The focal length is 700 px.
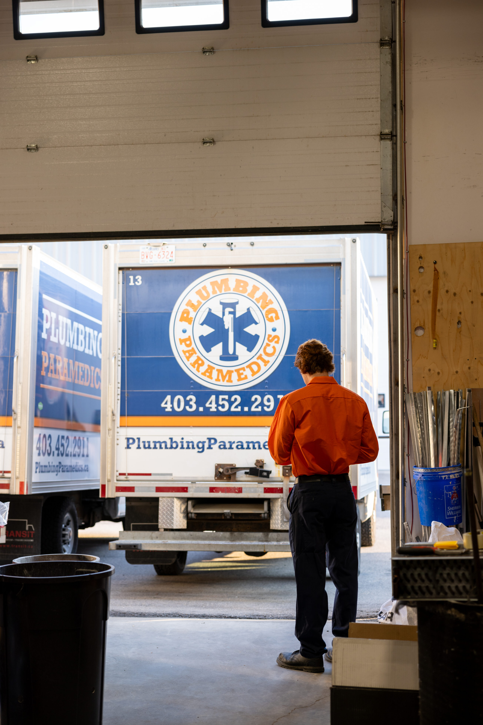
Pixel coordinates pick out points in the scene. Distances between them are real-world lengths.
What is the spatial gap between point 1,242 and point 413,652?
397 centimetres

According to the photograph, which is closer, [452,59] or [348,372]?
[452,59]

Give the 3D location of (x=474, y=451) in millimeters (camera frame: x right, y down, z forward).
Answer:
(1419, 541, 4270)

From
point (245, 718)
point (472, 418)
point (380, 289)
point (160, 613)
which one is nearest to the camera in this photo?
point (245, 718)

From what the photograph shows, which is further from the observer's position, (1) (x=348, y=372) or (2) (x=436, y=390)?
(1) (x=348, y=372)

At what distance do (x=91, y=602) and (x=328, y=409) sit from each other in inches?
74.0

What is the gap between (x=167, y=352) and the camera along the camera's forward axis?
23.3 ft

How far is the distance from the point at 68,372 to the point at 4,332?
3.80 feet

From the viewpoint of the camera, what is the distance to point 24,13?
518 centimetres

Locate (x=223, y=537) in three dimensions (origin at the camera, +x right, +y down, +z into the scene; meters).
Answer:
(-0.18, 1.71, 6.86)

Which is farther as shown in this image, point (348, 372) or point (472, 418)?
point (348, 372)

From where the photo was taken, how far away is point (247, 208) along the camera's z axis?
486cm

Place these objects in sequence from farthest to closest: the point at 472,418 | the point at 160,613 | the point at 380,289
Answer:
the point at 380,289 → the point at 160,613 → the point at 472,418

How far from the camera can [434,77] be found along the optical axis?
4.79m

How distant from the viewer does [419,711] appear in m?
2.62

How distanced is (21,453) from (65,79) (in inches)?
155

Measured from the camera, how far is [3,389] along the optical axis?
7.48 metres

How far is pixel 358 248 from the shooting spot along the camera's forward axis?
23.0 feet

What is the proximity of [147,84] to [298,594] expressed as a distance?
3.64 meters

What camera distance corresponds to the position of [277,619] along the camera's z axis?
5988mm

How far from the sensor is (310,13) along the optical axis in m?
4.96

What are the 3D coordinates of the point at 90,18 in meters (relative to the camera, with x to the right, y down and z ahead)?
(-1.11, -2.52, 5.14)

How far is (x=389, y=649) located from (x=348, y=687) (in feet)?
0.75
